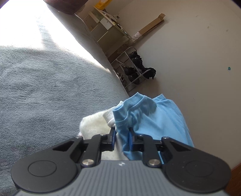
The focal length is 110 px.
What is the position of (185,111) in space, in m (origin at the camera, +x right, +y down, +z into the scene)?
(0.846, 0.110, 1.322)

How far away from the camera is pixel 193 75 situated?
1241 mm

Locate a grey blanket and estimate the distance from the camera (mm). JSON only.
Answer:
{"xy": [45, 90], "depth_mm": 231}

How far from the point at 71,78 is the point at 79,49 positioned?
22.9 centimetres

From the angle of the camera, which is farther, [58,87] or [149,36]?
[149,36]

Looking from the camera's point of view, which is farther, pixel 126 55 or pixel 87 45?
pixel 126 55

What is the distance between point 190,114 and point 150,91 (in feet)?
2.136

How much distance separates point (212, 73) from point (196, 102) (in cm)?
47.4

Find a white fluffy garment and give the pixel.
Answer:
[94,123]

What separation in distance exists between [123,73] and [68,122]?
4.550 ft

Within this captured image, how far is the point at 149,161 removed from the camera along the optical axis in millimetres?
60

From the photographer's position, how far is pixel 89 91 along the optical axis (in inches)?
14.62

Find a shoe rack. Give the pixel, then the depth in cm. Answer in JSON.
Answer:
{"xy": [132, 70], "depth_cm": 142.7}

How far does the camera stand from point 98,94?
40.8 cm

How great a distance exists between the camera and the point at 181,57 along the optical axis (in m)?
1.295

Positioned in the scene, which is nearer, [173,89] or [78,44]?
[78,44]

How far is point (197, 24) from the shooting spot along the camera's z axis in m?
1.091

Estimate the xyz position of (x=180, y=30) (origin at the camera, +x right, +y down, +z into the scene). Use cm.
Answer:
(87.9, -107.9, 124.1)

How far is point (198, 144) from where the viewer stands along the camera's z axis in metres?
1.236

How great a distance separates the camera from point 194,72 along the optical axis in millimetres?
1227

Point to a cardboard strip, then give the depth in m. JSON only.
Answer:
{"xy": [150, 25], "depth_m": 1.386}

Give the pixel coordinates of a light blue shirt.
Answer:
[158,120]
